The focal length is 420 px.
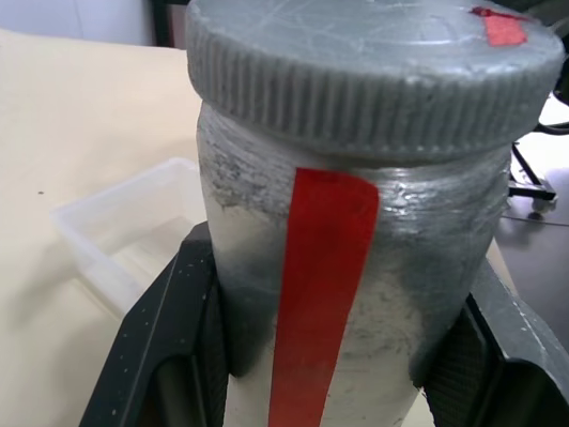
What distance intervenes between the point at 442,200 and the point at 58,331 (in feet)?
0.70

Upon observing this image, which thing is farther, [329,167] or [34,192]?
[34,192]

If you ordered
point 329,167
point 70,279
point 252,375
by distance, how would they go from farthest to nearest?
point 70,279 > point 252,375 > point 329,167

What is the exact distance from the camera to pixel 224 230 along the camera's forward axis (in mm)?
61

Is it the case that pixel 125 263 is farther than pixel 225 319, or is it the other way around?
pixel 125 263

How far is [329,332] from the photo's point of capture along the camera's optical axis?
0.06 metres

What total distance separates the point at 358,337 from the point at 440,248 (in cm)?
1.7

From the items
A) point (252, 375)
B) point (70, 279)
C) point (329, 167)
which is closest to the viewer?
point (329, 167)

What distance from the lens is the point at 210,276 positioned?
7.0cm

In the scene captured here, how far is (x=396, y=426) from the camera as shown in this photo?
8.5 cm

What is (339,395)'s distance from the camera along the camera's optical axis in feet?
0.23

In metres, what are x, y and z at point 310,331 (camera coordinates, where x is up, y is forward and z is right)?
(-0.017, 0.061, 0.004)

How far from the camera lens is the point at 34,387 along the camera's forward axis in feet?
0.61

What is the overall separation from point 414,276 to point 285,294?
0.70 inches

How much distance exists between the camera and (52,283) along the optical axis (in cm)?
23.6

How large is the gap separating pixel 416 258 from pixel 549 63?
0.03 meters

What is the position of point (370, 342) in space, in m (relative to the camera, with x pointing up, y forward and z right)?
(-0.019, 0.062, 0.013)

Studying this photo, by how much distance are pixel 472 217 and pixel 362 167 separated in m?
0.02

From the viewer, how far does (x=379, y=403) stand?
7.3cm

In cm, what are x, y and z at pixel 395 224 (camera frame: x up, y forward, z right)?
(-0.1, 5.4, 1.4)

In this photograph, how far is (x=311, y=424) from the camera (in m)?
0.07
